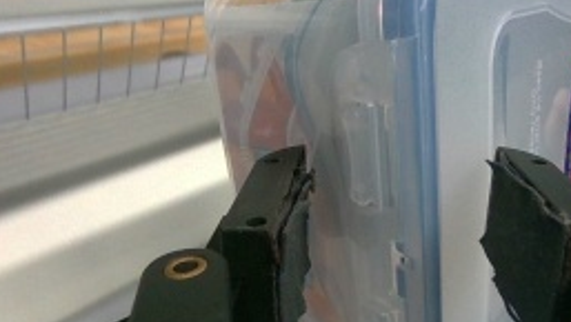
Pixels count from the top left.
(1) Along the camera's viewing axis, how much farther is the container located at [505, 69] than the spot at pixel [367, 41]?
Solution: The container located at [505, 69] is farther by 3.8 cm.
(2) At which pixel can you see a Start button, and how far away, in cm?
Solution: There isn't a Start button in this view.
